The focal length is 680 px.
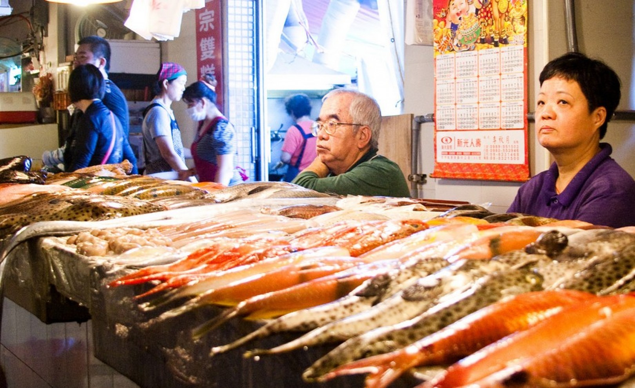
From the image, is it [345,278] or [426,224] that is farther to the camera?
[426,224]

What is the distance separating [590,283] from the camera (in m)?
1.01

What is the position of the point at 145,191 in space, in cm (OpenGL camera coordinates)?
(-80, 1, -318)

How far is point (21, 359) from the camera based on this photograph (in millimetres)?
3623

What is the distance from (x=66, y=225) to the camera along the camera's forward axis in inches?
87.0

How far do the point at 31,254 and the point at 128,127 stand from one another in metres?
6.98

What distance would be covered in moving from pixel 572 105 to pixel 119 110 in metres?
6.05

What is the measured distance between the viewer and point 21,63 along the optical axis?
14.0 metres

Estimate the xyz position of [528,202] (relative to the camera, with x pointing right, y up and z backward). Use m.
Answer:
(0.94, -0.04, -3.05)

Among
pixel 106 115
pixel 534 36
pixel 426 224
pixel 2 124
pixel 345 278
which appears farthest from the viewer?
pixel 2 124

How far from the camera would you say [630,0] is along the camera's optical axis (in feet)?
15.3

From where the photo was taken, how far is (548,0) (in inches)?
171

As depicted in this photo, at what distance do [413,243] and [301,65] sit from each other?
24.4 ft

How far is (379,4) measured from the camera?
20.5 feet

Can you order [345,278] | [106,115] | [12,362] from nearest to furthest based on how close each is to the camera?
[345,278] < [12,362] < [106,115]

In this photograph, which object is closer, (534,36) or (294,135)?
(534,36)

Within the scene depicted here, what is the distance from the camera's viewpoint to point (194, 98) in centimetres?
780

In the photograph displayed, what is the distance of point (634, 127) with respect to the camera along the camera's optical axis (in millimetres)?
4574

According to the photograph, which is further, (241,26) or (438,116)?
(241,26)

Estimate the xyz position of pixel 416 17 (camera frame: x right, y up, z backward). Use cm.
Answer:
(76, 135, -521)

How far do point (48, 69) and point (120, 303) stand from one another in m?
11.3

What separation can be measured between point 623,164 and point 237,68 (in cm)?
462

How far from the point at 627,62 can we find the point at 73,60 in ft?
24.9
